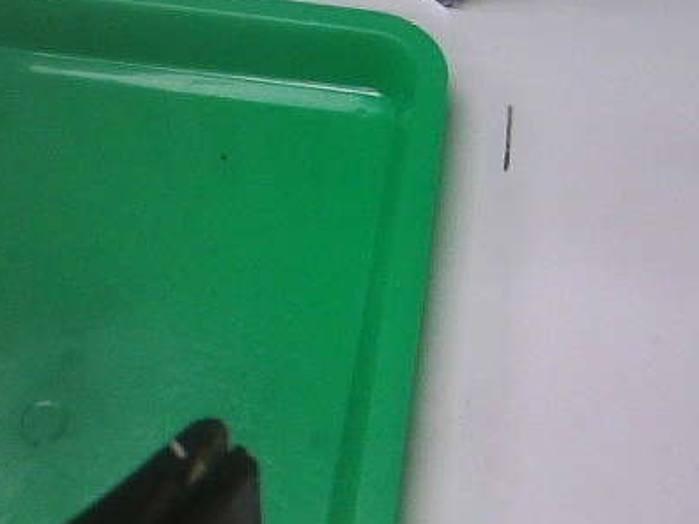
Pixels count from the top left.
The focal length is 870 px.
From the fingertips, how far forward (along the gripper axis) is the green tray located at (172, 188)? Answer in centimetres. The green tray is 25.6cm ahead.
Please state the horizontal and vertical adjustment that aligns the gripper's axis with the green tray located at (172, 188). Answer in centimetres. Shift 13.0cm to the left and 4.0cm down.
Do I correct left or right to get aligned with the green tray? left
